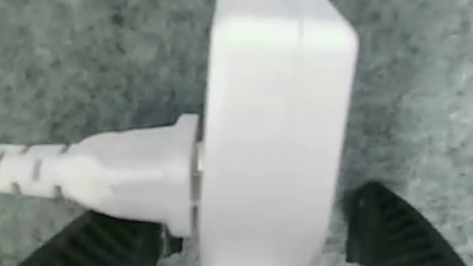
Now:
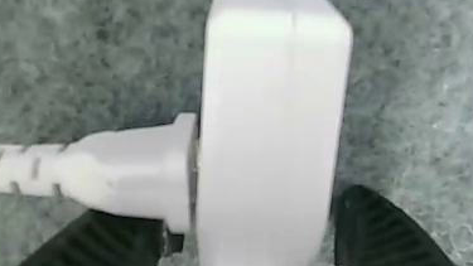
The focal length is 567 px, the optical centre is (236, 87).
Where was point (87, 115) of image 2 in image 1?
[101, 101]
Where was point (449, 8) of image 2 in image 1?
out of view
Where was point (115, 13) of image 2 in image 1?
out of view
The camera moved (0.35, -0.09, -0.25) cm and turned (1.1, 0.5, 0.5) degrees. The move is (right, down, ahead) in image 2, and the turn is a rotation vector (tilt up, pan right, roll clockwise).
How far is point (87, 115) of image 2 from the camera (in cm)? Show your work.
Same point in image 1: (101, 101)
Lens distortion: small
Without the rotation = (101, 101) rotated by (-1.1, -0.5, -0.5) degrees = (96, 113)
Disparity in x = 96 - 87 = 9 px, too small to triangulate
Depth ~ 15.6 cm
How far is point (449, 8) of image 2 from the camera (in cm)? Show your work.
Same point in image 1: out of view, so can't triangulate
Depth ~ 14.8 cm
